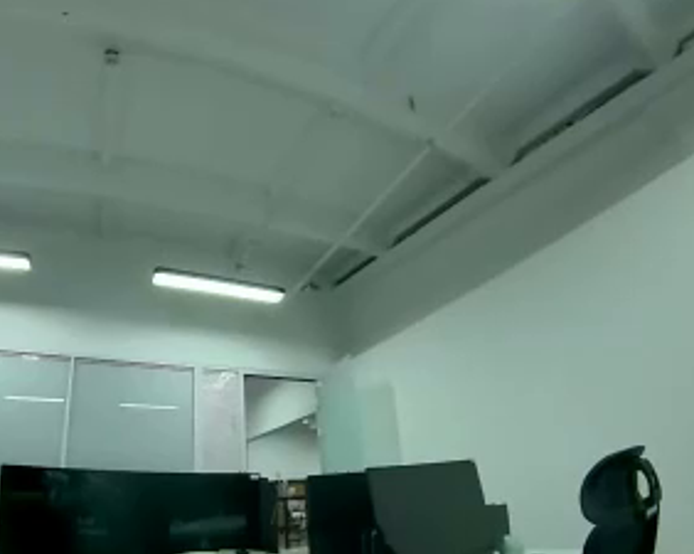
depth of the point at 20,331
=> Close to 2432 millimetres.
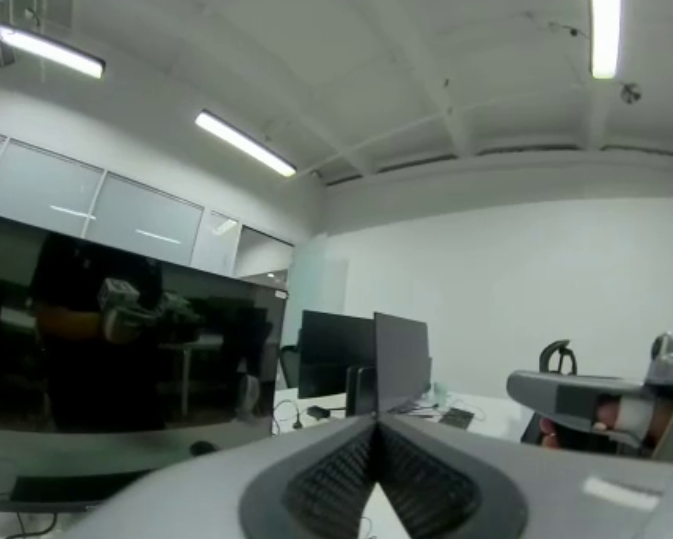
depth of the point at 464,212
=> Close to 2311 millimetres.
